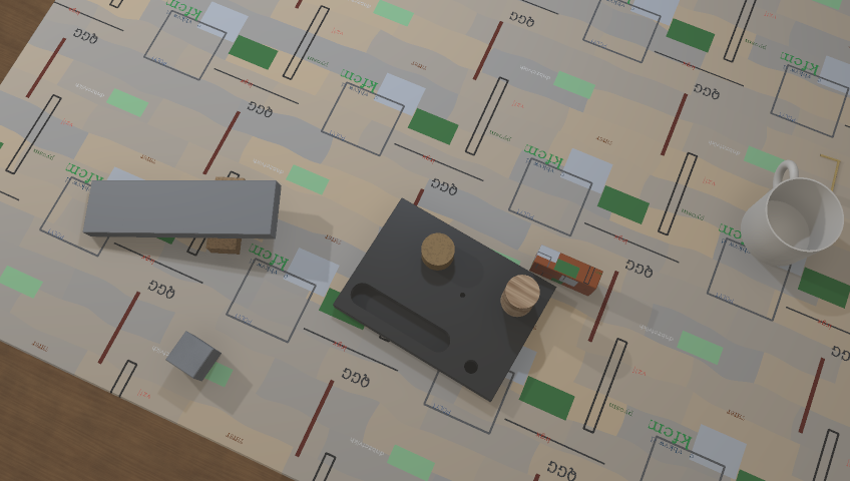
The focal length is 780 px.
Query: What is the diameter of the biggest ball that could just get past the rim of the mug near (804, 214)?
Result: about 3.3 inches
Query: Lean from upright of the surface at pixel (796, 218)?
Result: about 89°
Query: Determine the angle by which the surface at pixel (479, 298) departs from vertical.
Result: about 90°
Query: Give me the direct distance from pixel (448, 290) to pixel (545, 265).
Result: about 4.5 inches
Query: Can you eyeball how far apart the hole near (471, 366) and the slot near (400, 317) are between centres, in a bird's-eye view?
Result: about 3.8 inches
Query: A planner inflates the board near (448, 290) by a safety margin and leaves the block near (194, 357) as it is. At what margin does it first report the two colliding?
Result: about 5.4 inches
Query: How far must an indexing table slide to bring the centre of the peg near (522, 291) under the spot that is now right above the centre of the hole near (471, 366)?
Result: about 3.6 inches
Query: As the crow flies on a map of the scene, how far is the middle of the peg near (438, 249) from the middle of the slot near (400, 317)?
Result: about 3.3 inches
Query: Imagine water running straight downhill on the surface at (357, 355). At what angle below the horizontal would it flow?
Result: about 0°
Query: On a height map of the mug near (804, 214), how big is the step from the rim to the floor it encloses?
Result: about 2.8 inches
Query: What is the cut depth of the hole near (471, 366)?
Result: about 0.7 inches
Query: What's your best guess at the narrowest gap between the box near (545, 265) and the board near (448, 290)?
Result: about 0.2 inches
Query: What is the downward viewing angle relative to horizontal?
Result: about 75°
